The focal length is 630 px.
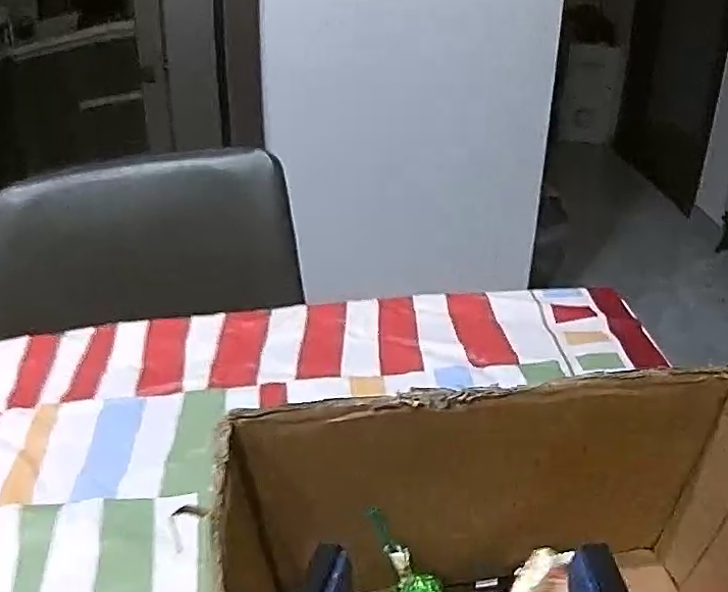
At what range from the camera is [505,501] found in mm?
277

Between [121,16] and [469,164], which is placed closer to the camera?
[469,164]

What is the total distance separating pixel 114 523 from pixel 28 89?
330.7cm

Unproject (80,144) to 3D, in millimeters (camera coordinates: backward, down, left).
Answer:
(-3114, -863, 1552)

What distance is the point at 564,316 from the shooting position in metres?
0.557

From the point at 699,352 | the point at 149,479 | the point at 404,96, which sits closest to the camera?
the point at 149,479

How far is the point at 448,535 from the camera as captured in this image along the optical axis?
0.286 m

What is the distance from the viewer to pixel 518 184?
1.352m

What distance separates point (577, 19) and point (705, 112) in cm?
107.8

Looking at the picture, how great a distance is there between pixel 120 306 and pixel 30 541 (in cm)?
33.5

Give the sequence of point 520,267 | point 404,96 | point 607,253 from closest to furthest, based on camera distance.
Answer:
point 404,96, point 520,267, point 607,253

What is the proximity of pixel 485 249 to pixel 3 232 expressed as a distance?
1058mm

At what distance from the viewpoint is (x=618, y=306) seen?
1.867ft

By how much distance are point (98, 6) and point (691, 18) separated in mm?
3028

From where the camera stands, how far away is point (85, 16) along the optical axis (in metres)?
3.021

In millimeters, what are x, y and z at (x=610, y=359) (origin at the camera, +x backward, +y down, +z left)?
(-503, 51, -209)

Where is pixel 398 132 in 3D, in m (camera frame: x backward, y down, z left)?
(-1.273, -0.341, -0.063)

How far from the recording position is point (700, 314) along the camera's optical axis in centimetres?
188.7

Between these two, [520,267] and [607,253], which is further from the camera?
[607,253]

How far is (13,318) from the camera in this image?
0.645 meters

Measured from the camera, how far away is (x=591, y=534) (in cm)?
30.4

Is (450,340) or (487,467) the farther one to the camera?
(450,340)

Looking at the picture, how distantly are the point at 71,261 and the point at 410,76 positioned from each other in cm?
80.2
